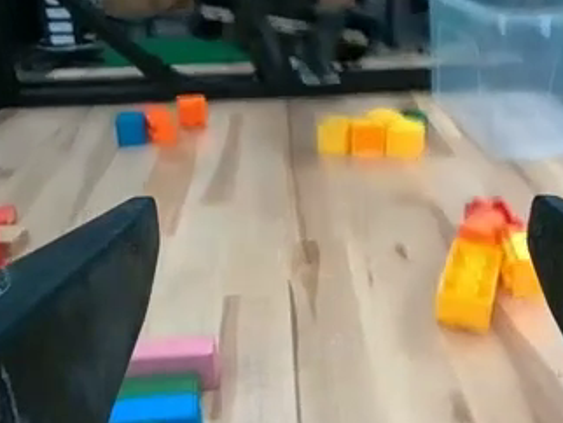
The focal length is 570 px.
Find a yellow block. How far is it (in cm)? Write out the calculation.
Location: (467, 282)
Endpoints: (439, 281), (495, 290)
Span in pixels = sqrt((495 - 439)^2 + (290 - 281)^2) = 57 px
True span ≈ 3.4 cm
Distance = focal length * true span / span in pixels = 570 * 3.4 / 57 = 34.0 cm
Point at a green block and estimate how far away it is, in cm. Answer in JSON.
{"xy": [175, 383], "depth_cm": 28.7}
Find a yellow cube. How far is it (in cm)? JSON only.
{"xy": [334, 124], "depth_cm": 59.2}
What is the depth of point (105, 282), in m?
0.08
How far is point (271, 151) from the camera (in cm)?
59.9
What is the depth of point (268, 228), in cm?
45.6
